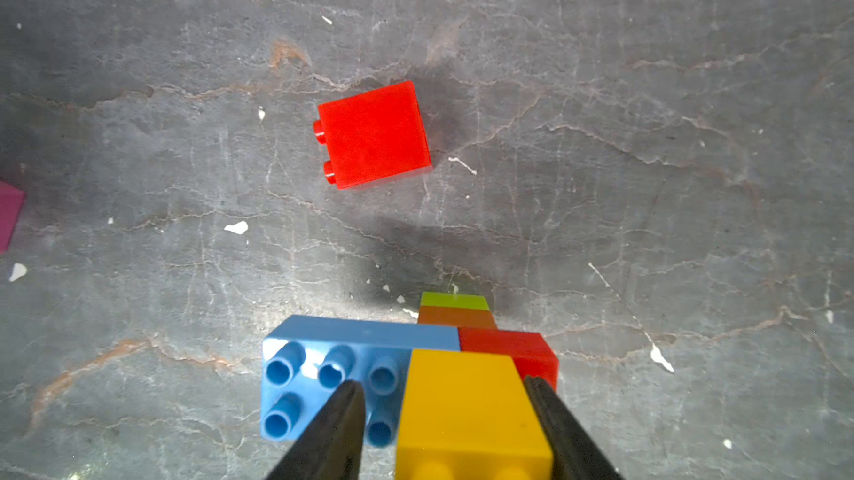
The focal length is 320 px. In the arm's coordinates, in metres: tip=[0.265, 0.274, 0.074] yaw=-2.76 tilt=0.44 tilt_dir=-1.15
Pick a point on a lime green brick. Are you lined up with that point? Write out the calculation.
Lime green brick: at (434, 299)
Spot straight below the gripper: (444, 394)
Error right in the image ≈ -0.006 m
Error up in the image ≈ 0.012 m
Image right, in the arm's axes = (cos(yaw), sin(yaw)) = (cos(-2.76), sin(-2.76)) = (-0.928, -0.372)
Image up, in the arm's axes = (-sin(yaw), cos(yaw)) = (0.372, -0.928)
Move = error right · image right + error up · image up = -0.006 · (-0.928, -0.372) + 0.012 · (0.372, -0.928) = (0.010, -0.009) m
Goal = tip + move = (0.265, 0.274) + (0.010, -0.009) = (0.275, 0.265) m
Length of the move = √(0.010² + (-0.009)²) = 0.013 m
Lined up (within 0.02 m)? 0.013 < 0.02, so yes
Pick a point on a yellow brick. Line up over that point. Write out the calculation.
Yellow brick: at (474, 449)
Spot straight below the gripper: (444, 394)
Error right in the image ≈ 0.006 m
Error up in the image ≈ 0.007 m (as if seen from straight overhead; perspective puts the point's pixel below the landing spot)
Image right, in the arm's axes = (cos(yaw), sin(yaw)) = (cos(-2.76), sin(-2.76)) = (-0.928, -0.372)
Image up, in the arm's axes = (-sin(yaw), cos(yaw)) = (0.372, -0.928)
Move = error right · image right + error up · image up = 0.006 · (-0.928, -0.372) + 0.007 · (0.372, -0.928) = (-0.003, -0.009) m
Goal = tip + move = (0.265, 0.274) + (-0.003, -0.009) = (0.262, 0.265) m
Length of the move = √((-0.003)² + (-0.009)²) = 0.009 m
Lined up before the move (within 0.02 m)? 0.009 < 0.02, so yes
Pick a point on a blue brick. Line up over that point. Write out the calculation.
Blue brick: at (317, 352)
Spot straight below the gripper: (444, 394)
Error right in the image ≈ -0.042 m
Error up in the image ≈ 0.008 m
Image right, in the arm's axes = (cos(yaw), sin(yaw)) = (cos(-2.76), sin(-2.76)) = (-0.928, -0.372)
Image up, in the arm's axes = (-sin(yaw), cos(yaw)) = (0.372, -0.928)
Move = error right · image right + error up · image up = -0.042 · (-0.928, -0.372) + 0.008 · (0.372, -0.928) = (0.042, 0.008) m
Goal = tip + move = (0.265, 0.274) + (0.042, 0.008) = (0.307, 0.282) m
Length of the move = √(0.042² + 0.008²) = 0.043 m
Lined up before the move (within 0.02 m)? 0.043 ≥ 0.02, so no
